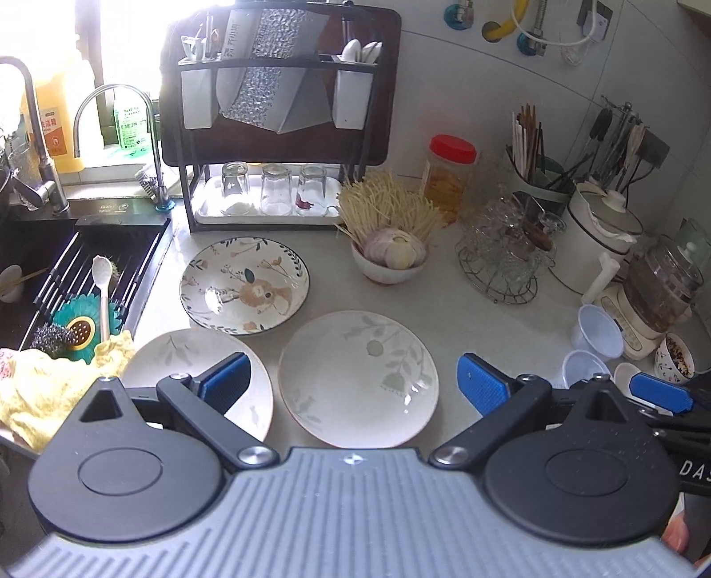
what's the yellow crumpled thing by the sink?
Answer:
It's a yellow cloth draped over the edge of the sink.
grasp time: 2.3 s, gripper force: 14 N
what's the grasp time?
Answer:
2.3 s
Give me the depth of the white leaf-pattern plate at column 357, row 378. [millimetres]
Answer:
397
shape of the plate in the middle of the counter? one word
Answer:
Round
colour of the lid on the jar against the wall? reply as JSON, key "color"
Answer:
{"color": "red"}
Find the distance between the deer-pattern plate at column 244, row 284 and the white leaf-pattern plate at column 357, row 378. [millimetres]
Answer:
212
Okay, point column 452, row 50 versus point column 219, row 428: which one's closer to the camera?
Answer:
point column 219, row 428
